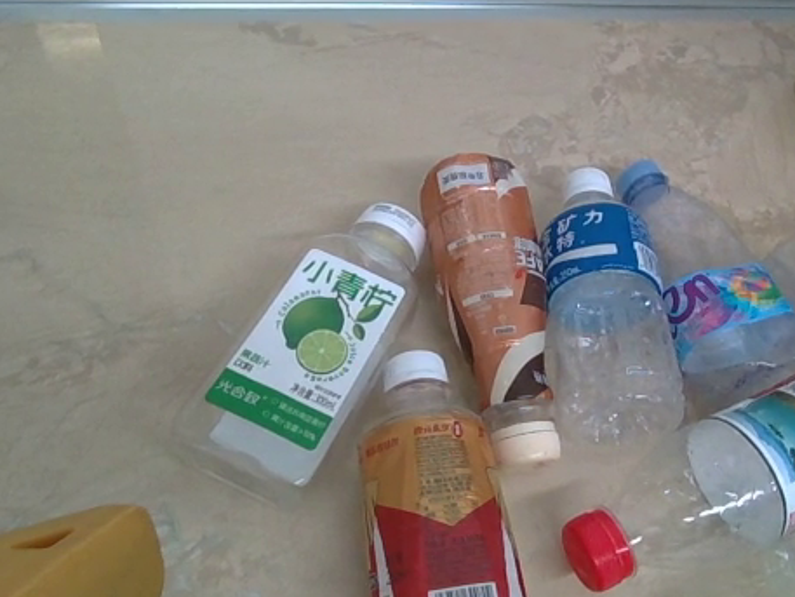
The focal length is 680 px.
If someone wants to set a spoon beside the lime-labelled bottle @ 261,423 on the side opposite the gripper, which side, left or right, in the camera's view should they use?

Left.

If the lime-labelled bottle @ 261,423 were pushed directly away from the centre of the photo, which way would it move in the image, right or left?

Left.

When adding a border on one side to centre the red cap @ 594,540, which side gets the border, right or left?

Right.

